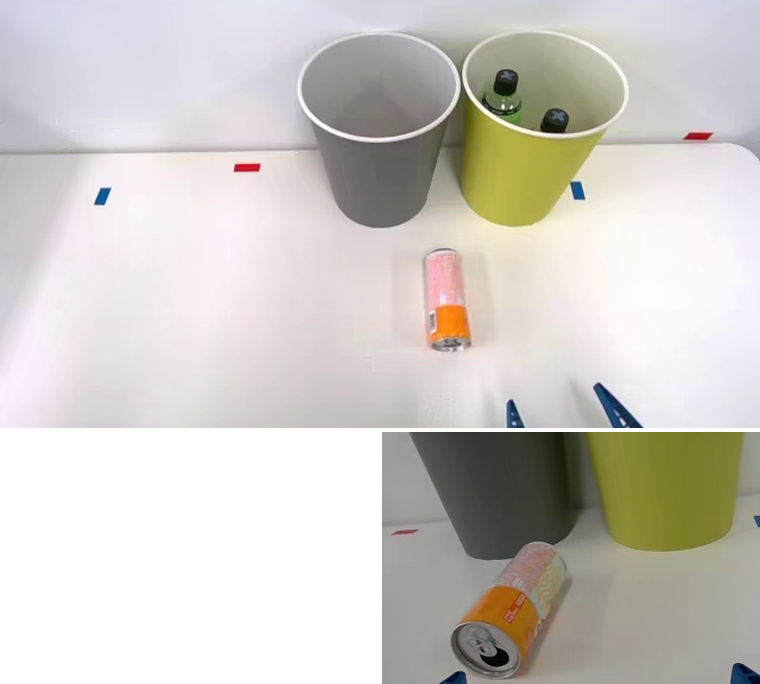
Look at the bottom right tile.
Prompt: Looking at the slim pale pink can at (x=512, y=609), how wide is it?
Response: about 1.9 inches

